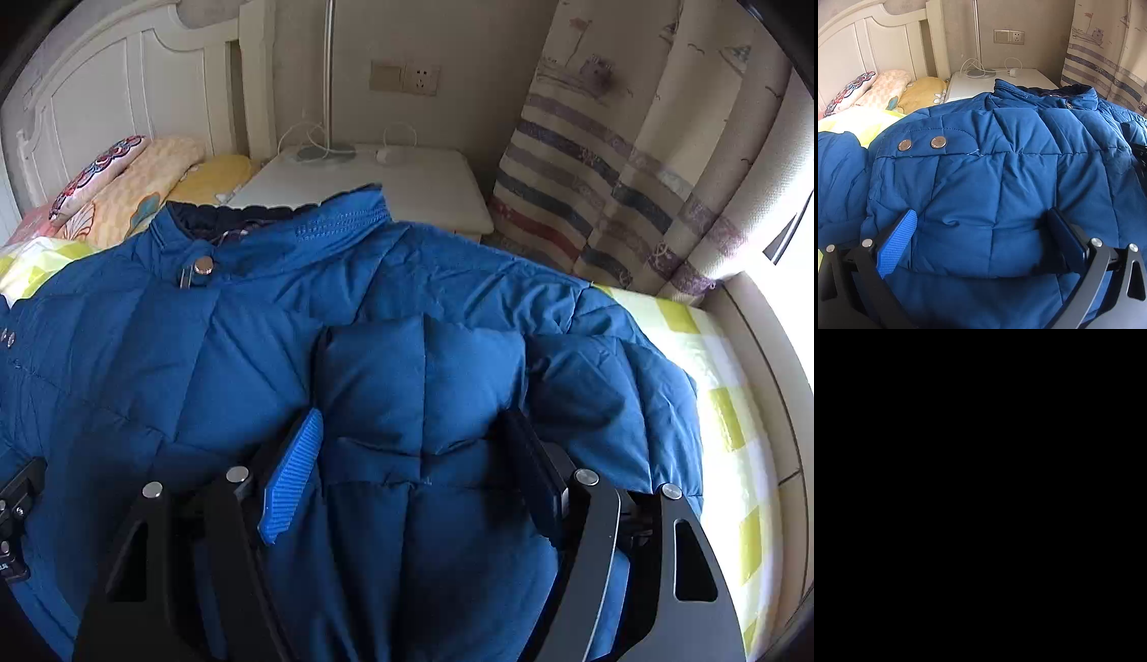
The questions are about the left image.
* **the white nightstand @ (407, 178) depth estimate:** 579mm.
* **distance from the spot at (305, 104) to the striped curtain @ (636, 178):** 763mm.
* **depth of the striped curtain @ (636, 178):** 316mm.
* **lens-to-folded sleeve panel @ (422, 377) distance:** 113mm.
* **the jacket @ (255, 332) camera depth:** 119mm.
* **the spot at (275, 97) vs the spot at (659, 203) nearer:** The spot at (659, 203).
* **the spot at (305, 104) depth estimate:** 612mm.
* **farther target (the spot at (268, 200), the spot at (657, 450)):** The spot at (268, 200).
